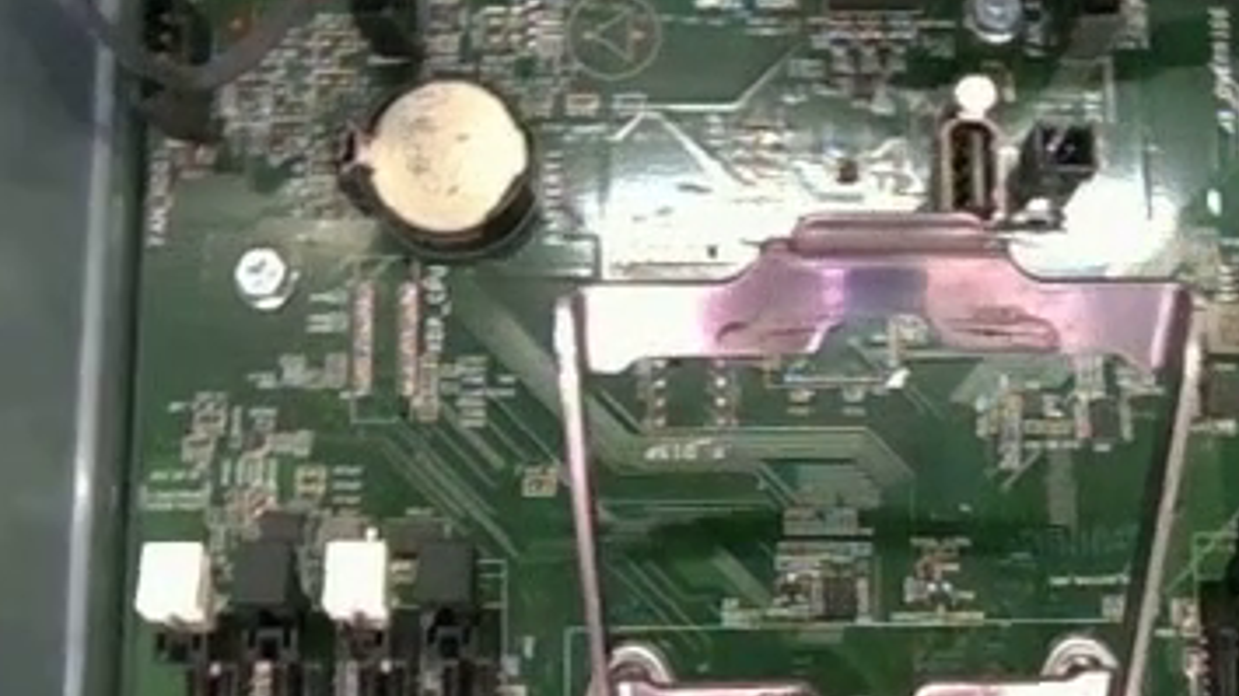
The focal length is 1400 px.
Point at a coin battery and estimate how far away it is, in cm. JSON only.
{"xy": [435, 155], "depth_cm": 17.4}
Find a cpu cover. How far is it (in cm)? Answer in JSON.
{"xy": [883, 299], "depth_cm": 13.2}
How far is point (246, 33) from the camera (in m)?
0.18
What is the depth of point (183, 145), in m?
0.18
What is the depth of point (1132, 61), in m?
0.18
